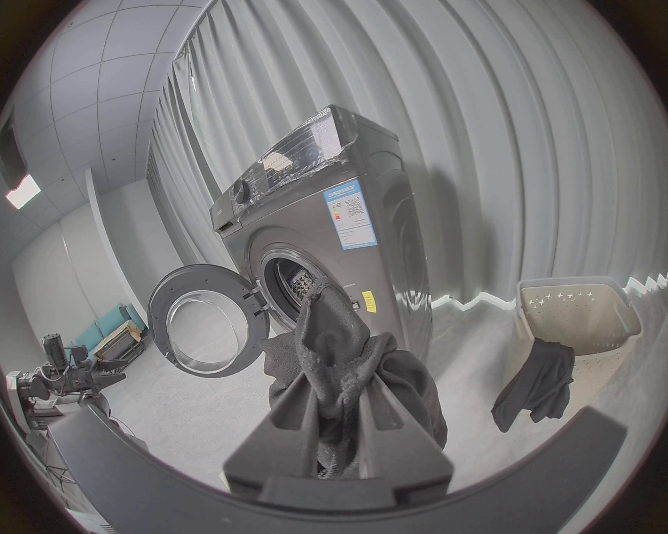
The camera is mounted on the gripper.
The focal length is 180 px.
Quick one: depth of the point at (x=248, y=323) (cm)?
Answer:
Roughly 60.4 centimetres.
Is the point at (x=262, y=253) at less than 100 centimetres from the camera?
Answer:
yep
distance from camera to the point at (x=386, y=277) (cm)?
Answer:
31.7 centimetres from the camera.
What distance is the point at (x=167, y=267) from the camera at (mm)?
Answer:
Its depth is about 2541 millimetres.
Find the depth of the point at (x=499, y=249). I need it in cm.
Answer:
Close to 63.5 centimetres.
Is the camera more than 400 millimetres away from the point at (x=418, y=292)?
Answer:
yep
